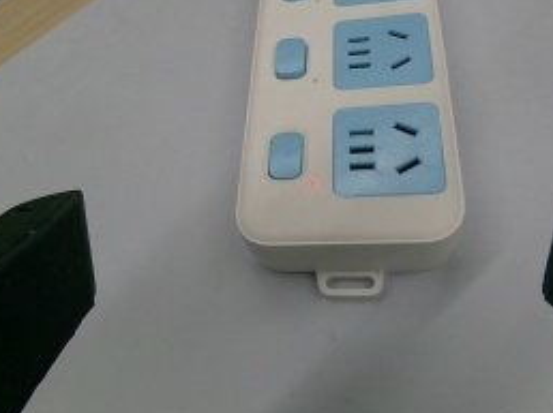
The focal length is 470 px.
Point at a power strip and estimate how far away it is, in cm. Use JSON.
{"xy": [352, 200], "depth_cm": 14.4}
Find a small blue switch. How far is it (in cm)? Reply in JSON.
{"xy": [286, 144], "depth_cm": 15.9}
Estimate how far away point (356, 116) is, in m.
0.158
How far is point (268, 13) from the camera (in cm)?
19.1
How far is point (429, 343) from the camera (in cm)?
14.8
